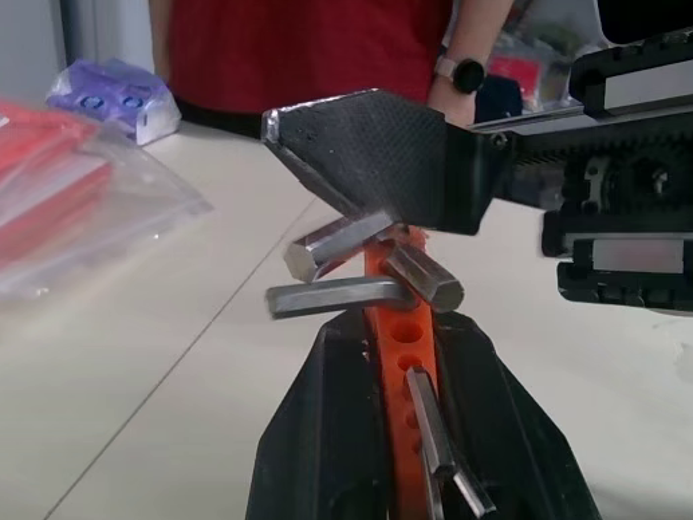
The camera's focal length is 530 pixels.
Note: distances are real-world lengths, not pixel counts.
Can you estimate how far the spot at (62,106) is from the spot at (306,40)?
Best guess: 28.3 cm.
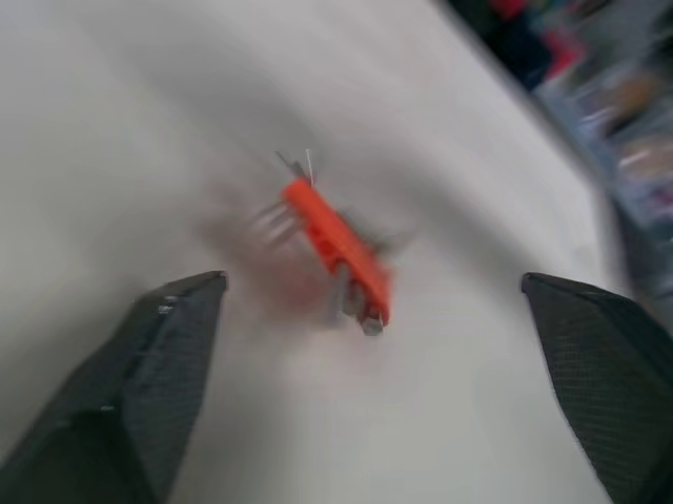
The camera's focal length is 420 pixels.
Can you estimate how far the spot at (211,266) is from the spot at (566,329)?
Best guess: 9.1 cm.
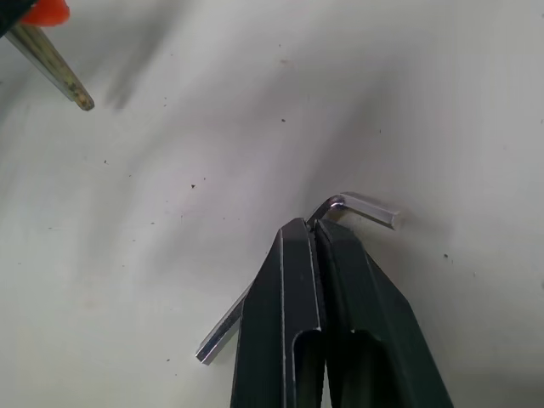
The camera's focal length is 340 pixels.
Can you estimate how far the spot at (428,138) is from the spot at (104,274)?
Best guess: 11.4 cm.
